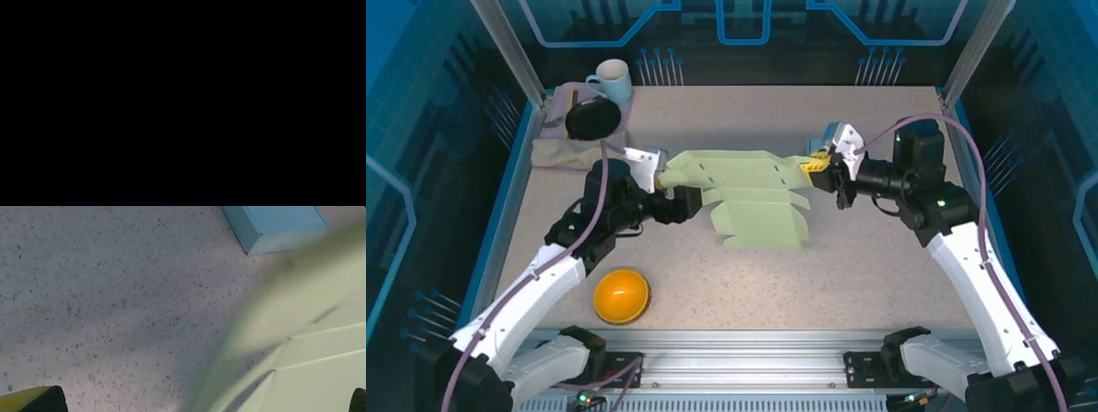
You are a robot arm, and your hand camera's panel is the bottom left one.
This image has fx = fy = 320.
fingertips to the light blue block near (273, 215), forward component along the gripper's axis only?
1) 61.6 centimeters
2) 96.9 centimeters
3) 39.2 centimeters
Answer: 3)
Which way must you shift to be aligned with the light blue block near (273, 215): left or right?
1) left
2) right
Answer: 2)
